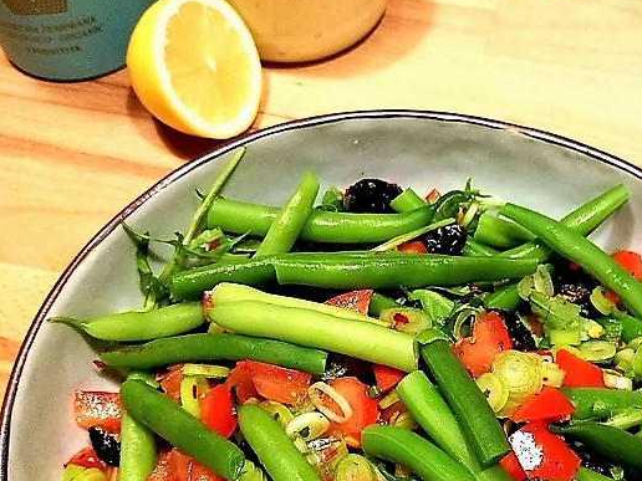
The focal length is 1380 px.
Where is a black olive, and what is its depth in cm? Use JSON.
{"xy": [371, 195], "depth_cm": 48.6}
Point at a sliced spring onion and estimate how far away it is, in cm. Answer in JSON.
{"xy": [355, 480], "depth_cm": 40.7}
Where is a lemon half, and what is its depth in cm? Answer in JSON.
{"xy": [195, 65], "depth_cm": 52.1}
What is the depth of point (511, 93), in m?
0.573
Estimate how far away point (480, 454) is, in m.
0.399
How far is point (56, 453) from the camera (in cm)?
44.0
